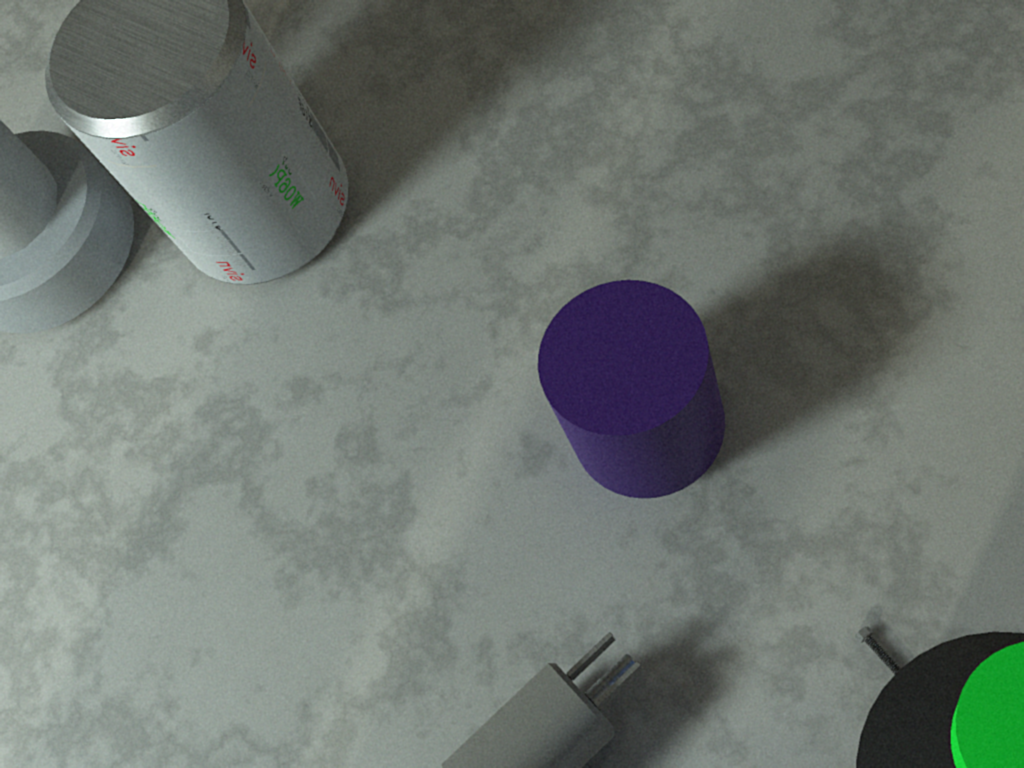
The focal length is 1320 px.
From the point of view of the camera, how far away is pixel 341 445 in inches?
19.27

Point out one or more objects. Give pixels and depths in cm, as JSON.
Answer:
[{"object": "plug", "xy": [549, 719], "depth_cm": 39.2}, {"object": "bolt", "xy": [876, 648], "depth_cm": 41.2}]

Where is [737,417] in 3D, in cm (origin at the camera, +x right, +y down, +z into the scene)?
(7.8, 1.2, 45.8)

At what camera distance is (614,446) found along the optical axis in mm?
411

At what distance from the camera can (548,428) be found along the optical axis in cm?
47.3

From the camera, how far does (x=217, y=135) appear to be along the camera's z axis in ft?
1.466

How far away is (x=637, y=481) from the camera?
43.8 centimetres

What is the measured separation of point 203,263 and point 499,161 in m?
0.123

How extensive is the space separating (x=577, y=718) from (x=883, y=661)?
98mm

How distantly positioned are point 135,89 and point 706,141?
0.211 m

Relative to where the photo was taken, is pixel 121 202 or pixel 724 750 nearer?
pixel 724 750

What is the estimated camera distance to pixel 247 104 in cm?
45.0

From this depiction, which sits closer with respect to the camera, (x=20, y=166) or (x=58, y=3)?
(x=20, y=166)

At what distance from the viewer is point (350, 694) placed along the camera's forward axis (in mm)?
449

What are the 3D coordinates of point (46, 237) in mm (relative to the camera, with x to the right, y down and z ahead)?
(-183, -57, 519)

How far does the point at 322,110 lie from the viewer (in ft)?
1.832

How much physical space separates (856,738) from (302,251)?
0.270m

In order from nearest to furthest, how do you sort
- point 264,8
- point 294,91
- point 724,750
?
point 724,750
point 294,91
point 264,8
